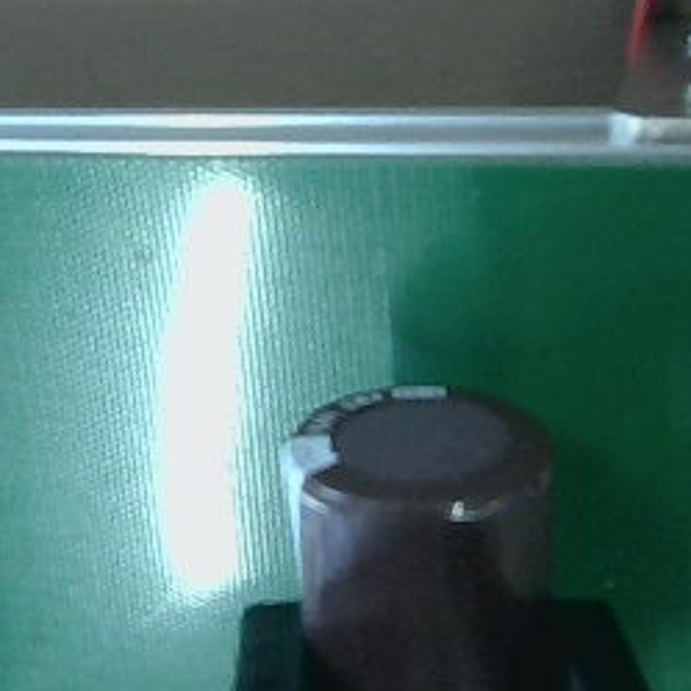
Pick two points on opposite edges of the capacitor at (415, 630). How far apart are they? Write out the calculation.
True size ~ 2.7 cm
Edge pixels: (305, 631), (544, 629)
Size in pixels = sqrt((544 - 305)**2 + (631 - 629)**2) = 239 px
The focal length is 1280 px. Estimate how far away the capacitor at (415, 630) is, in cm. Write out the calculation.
Depth = focal length * true size / size in pixels = 1280 * 2.7 / 239 = 14.5 cm
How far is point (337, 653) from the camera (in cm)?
14.4
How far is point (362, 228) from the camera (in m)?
0.160
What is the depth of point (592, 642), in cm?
14.5
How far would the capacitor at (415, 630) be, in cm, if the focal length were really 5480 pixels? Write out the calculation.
Depth = focal length * true size / size in pixels = 5480 * 2.7 / 239 = 61.9 cm
